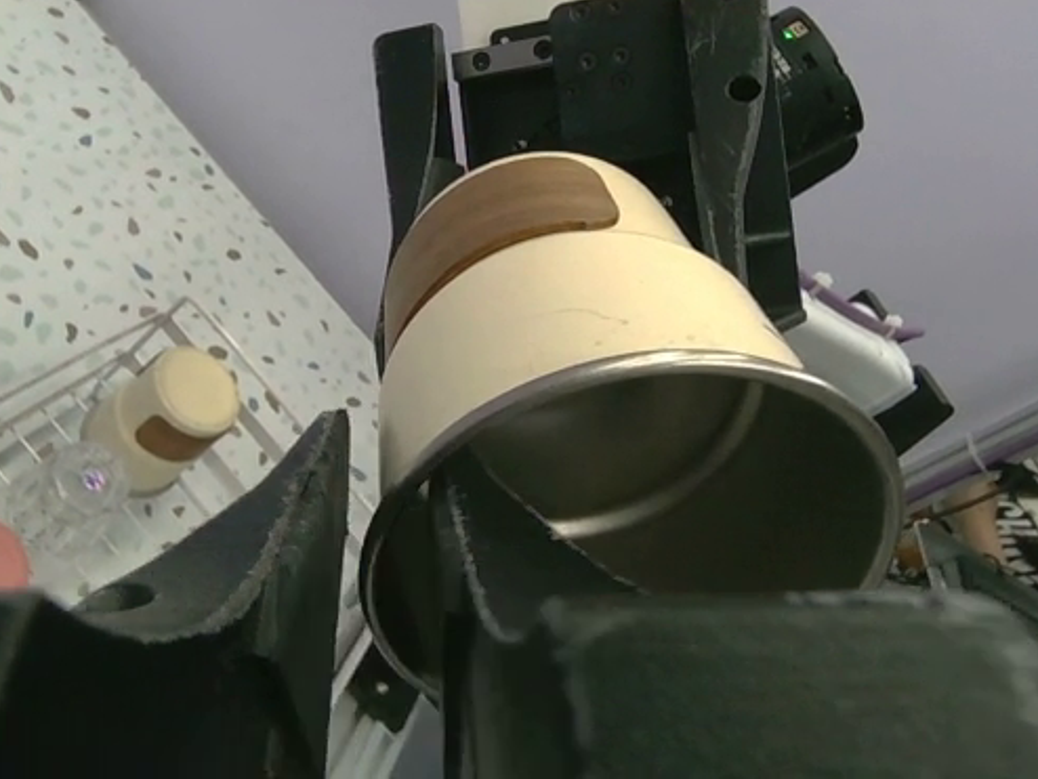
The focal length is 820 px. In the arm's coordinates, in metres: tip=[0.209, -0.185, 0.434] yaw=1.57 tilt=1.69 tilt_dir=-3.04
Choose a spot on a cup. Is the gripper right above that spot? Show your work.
Cup: pixel (559, 318)
Spot straight below the gripper: below the image
Gap right in the image ≈ -0.006 m
Gap up in the image ≈ -0.016 m (as if seen from straight overhead; perspective puts the point's pixel above the landing spot)
Image right, in the arm's axes = (cos(yaw), sin(yaw)) = (cos(1.57), sin(1.57)) = (0.001, 1.000)
Image up, in the arm's axes = (-sin(yaw), cos(yaw)) = (-1.000, 0.001)
Move = gap right × image right + gap up × image up = -0.006 × (0.001, 1.000) + (-0.016) × (-1.000, 0.001) = (0.016, -0.006) m
Goal = tip + move = (0.209, -0.185) + (0.016, -0.006) = (0.225, -0.191) m
Distance to move = √(0.016² + (-0.006)²) = 0.017 m
Lined up (within 0.02 m)? 0.017 < 0.02, so yes
